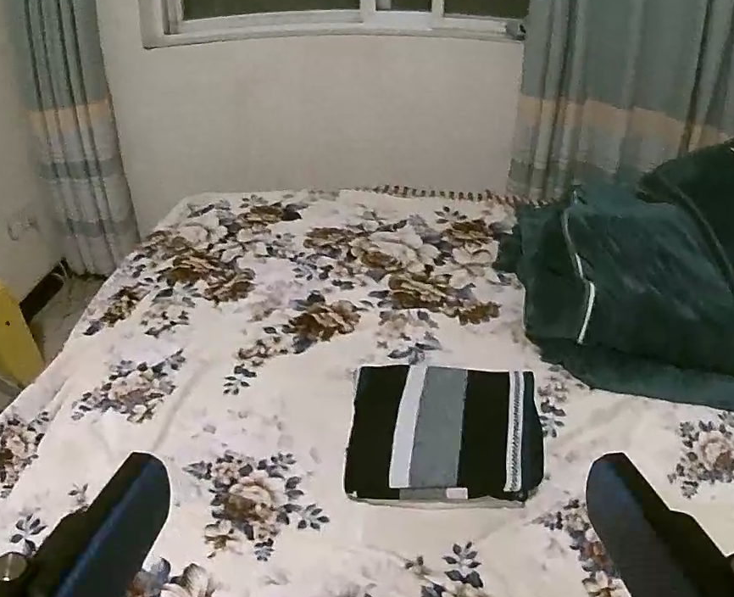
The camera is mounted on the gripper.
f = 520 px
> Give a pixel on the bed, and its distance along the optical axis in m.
[286, 578], 0.63 m
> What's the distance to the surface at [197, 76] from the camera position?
1.68 m
